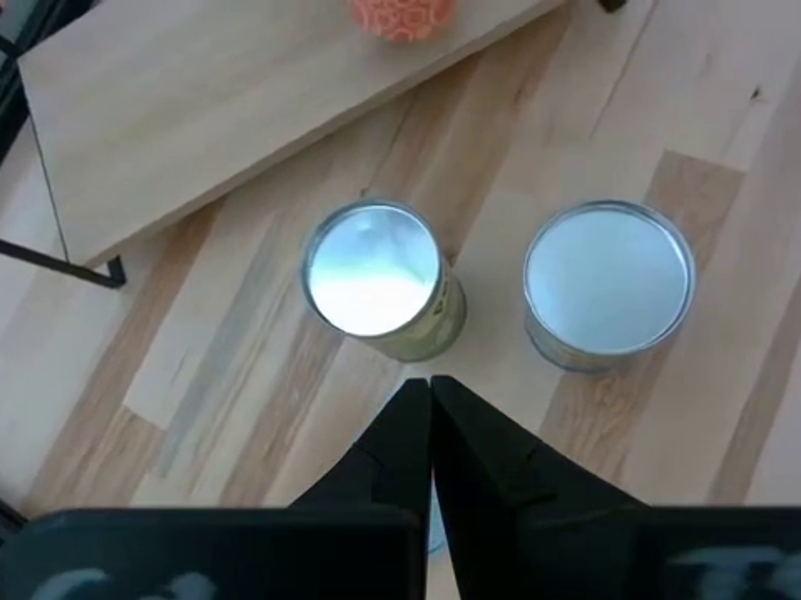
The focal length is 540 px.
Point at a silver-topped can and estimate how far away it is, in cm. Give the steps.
Position in the image: (383, 293)
Endpoints: (322, 317), (440, 254)
Size in the image = sqrt((440 - 322)^2 + (317 - 254)^2) = 134 px
Real size ≈ 6.3 cm
Depth = focal length * real size / size in the image = 540 * 6.3 / 134 = 25.4 cm
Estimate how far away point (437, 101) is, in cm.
37.3
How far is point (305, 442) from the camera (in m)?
0.346
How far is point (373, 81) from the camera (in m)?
0.336
